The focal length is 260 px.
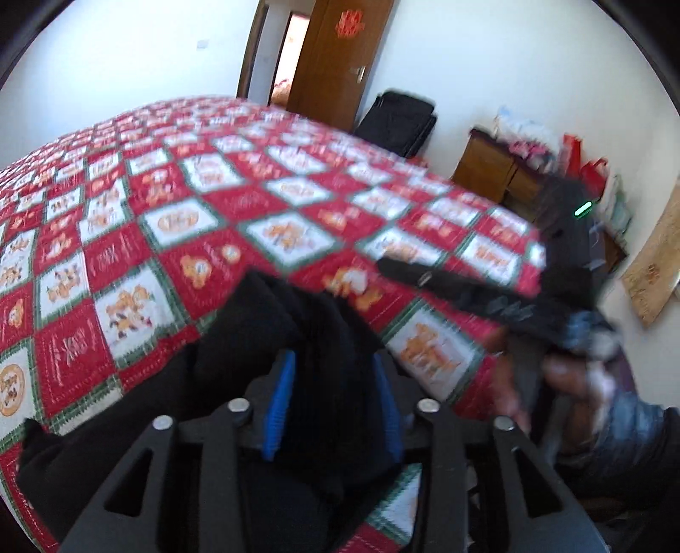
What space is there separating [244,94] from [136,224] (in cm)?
424.4

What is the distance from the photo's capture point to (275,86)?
3464 millimetres

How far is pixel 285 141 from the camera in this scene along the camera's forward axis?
0.576 metres

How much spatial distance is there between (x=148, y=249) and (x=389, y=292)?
0.263 meters

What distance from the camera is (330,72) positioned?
1.957m

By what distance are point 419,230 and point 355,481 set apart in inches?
12.86

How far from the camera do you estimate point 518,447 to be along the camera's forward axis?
50 millimetres

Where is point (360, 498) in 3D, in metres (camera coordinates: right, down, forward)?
(0.019, 0.142, 0.135)

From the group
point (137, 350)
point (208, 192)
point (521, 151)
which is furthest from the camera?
point (521, 151)

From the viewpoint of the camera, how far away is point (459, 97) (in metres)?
1.464

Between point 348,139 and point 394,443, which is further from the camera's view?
point 348,139

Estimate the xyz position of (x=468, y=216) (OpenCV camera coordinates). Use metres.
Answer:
(0.243, -0.131, 0.406)

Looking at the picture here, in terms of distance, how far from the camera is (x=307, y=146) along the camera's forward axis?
0.578 metres

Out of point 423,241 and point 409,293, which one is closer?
point 409,293

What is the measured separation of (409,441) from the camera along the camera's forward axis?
0.207ft

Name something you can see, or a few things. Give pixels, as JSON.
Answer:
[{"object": "wooden door", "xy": [335, 55]}]

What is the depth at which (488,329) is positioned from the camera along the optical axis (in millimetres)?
243

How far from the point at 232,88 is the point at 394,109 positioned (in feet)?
4.898
